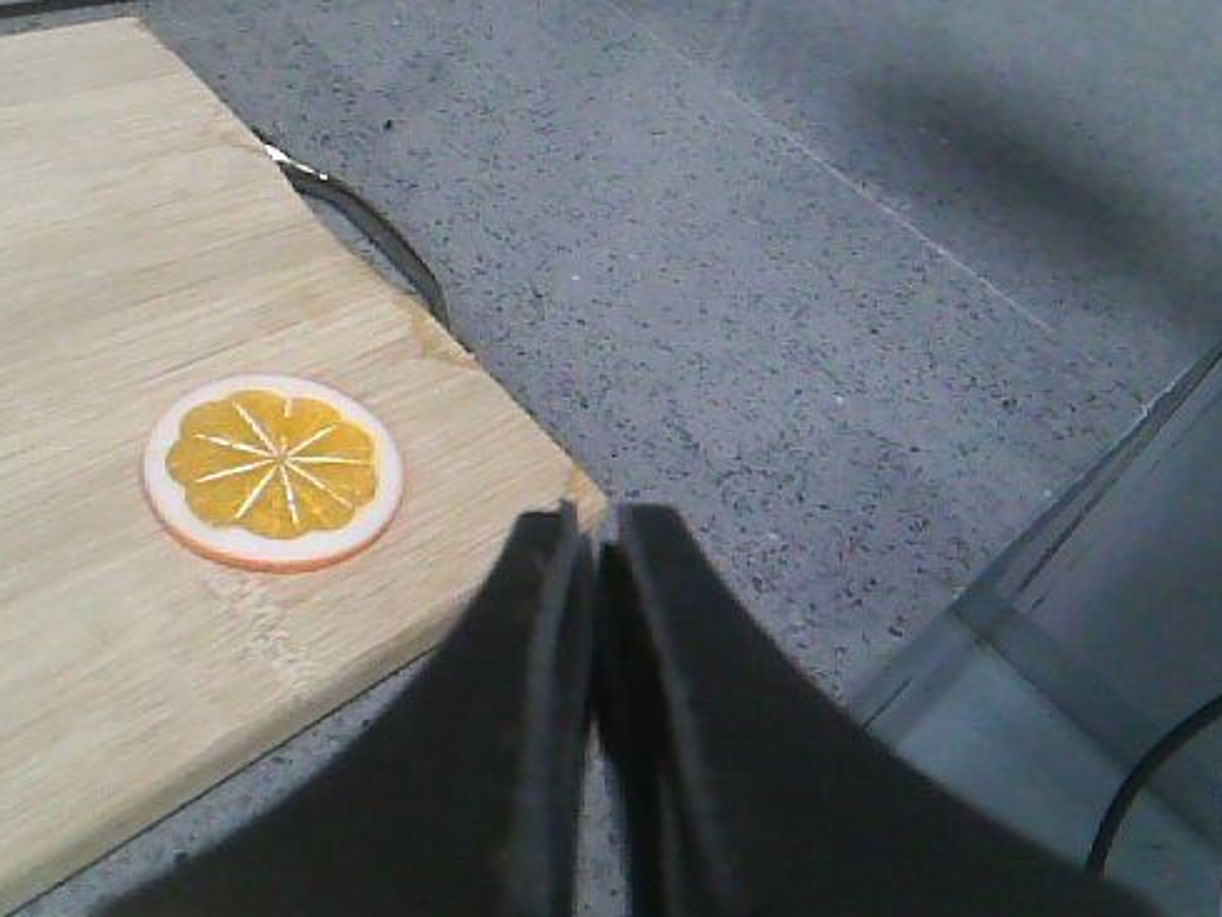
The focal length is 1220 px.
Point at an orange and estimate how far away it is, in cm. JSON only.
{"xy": [273, 473], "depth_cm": 28.5}
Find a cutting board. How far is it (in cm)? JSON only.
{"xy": [46, 241], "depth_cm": 32.4}
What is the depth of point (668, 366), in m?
0.377
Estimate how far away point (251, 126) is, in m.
0.408
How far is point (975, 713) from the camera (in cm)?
130.4
